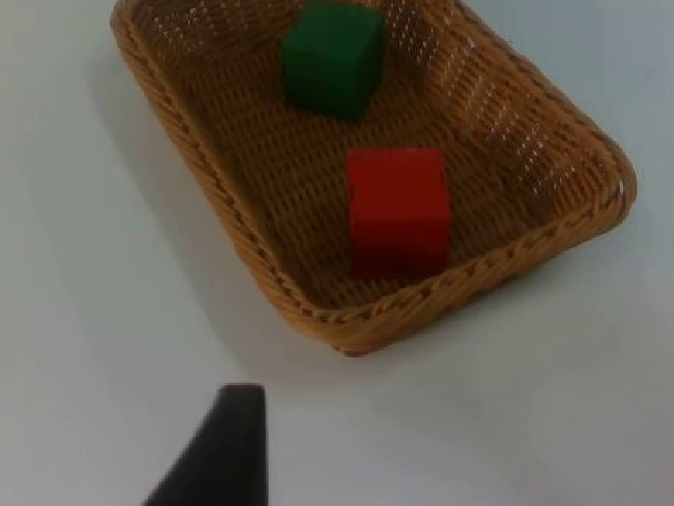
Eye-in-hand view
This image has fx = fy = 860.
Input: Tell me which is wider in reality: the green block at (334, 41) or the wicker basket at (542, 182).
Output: The wicker basket.
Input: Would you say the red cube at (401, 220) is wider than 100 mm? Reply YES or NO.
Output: NO.
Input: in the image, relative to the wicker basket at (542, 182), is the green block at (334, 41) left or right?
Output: Left.
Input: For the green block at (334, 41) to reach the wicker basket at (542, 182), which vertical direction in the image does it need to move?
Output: Down.
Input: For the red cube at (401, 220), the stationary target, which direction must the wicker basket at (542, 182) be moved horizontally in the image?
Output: Left.
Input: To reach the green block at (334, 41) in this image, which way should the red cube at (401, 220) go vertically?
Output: Up.
